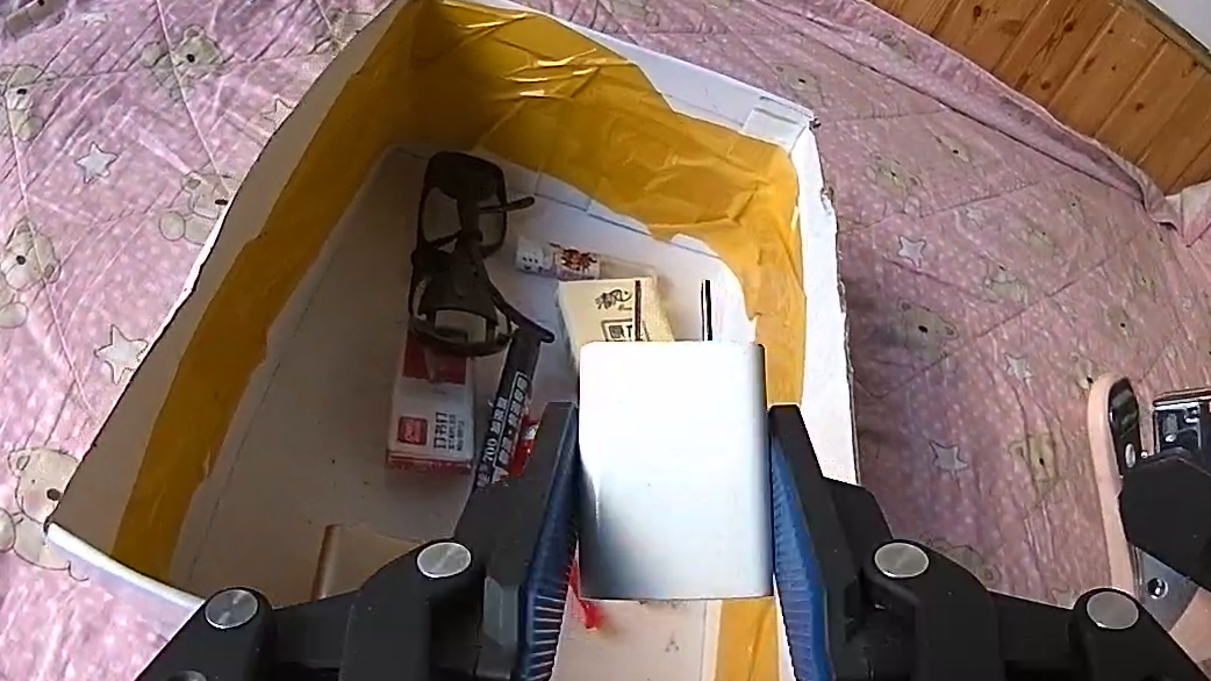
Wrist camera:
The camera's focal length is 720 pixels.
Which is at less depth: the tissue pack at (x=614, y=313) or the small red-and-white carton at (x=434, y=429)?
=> small red-and-white carton
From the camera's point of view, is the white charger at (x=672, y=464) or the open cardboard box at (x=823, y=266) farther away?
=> open cardboard box
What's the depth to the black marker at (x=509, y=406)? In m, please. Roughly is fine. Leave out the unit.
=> 0.30
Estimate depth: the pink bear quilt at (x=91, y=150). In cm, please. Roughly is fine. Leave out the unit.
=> 32
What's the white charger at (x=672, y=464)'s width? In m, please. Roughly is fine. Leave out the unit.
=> 0.03
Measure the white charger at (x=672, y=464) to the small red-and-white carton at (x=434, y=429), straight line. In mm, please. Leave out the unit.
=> 214
